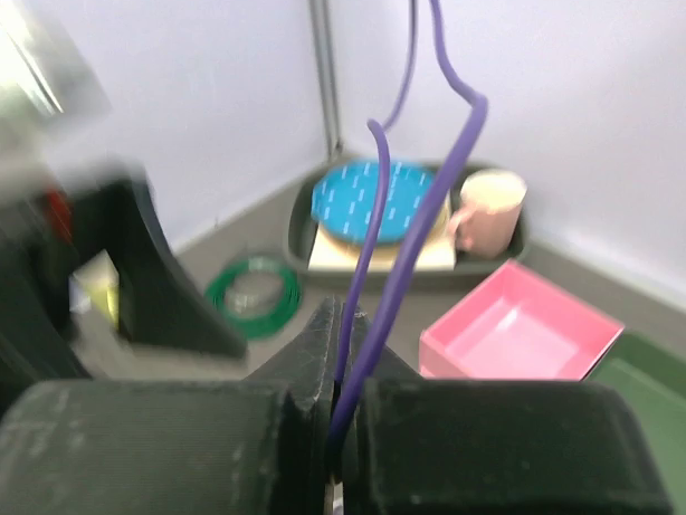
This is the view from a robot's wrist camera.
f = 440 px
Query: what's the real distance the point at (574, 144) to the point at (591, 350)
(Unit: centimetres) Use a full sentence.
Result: Measured in 3D, the distance from the point at (574, 144) to the point at (591, 350) is 28.1 centimetres.
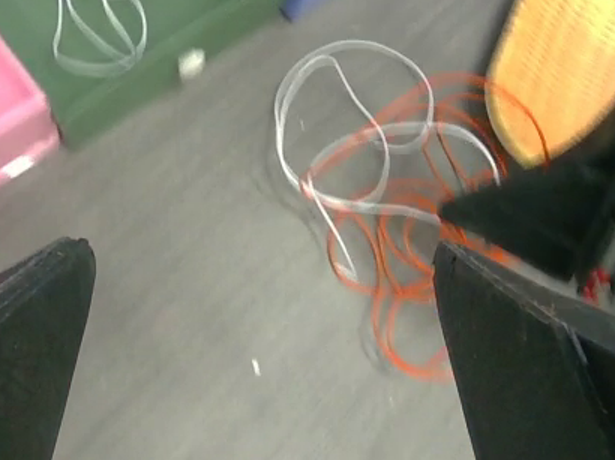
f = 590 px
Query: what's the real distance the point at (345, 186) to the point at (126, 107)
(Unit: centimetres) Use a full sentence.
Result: Measured in 3D, the distance from the point at (345, 186) to the point at (126, 107) is 16.3 centimetres.
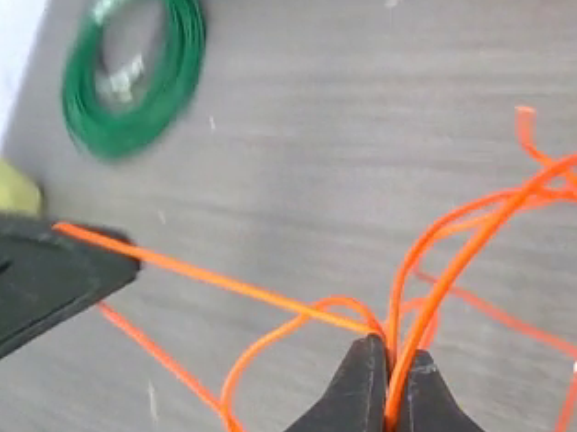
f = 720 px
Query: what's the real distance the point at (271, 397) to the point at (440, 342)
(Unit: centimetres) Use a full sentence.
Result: Measured in 3D, the distance from the point at (271, 397) to the point at (440, 342) is 11.0 centimetres.
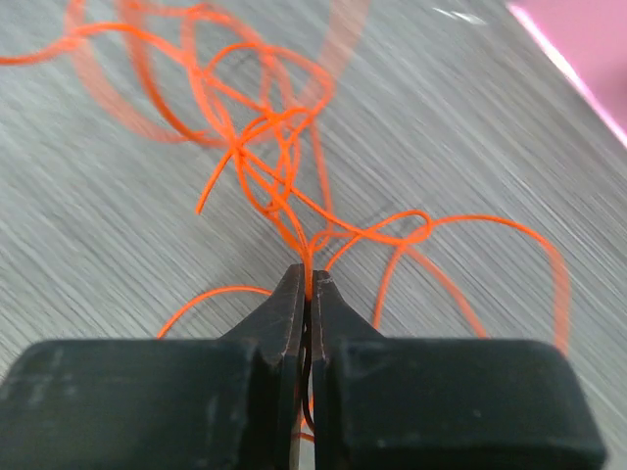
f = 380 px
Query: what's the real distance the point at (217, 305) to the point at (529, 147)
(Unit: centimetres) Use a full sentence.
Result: Measured in 3D, the distance from the point at (217, 305) to the point at (529, 147) is 17.2 centimetres.
